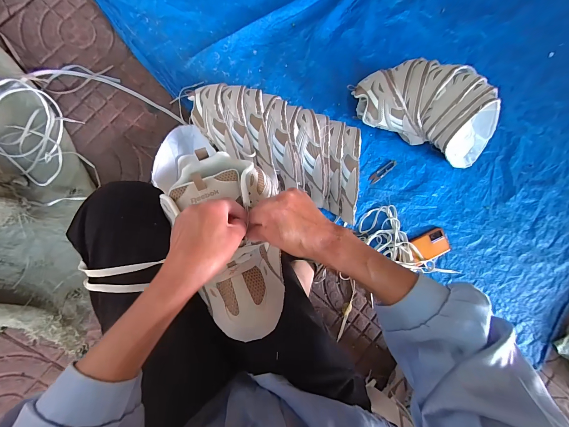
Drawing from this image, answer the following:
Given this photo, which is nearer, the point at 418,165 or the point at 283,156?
the point at 283,156

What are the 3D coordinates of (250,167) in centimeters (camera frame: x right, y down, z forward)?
(-4.4, -5.8, 32.9)

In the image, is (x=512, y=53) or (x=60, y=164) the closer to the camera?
(x=60, y=164)

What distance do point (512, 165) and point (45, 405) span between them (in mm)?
1115

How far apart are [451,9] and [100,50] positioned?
1050 mm

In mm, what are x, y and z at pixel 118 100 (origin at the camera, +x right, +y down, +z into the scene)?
(-428, -292, 667)

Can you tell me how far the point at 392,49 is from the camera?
0.785 meters

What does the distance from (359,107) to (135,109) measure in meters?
0.607

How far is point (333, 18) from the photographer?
0.764 metres

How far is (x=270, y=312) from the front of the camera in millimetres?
320

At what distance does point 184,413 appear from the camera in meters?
0.324

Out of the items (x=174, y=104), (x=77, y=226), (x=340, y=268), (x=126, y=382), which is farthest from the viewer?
(x=174, y=104)

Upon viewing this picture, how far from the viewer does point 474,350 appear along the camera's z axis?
24.4 centimetres

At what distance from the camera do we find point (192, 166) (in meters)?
0.346

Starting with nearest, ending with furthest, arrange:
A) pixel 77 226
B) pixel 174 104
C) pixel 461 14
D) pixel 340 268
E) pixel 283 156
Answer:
pixel 340 268 < pixel 77 226 < pixel 283 156 < pixel 174 104 < pixel 461 14

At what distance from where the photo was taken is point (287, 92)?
28.73 inches

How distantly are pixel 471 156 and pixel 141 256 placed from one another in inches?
35.99

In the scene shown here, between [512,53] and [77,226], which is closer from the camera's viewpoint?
[77,226]

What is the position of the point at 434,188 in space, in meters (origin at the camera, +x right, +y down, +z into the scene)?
(0.448, -0.075, 0.771)

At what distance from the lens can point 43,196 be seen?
61.1cm

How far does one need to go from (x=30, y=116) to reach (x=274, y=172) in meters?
0.588

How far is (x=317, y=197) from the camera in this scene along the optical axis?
0.639 metres

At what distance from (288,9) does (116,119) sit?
56.8 centimetres
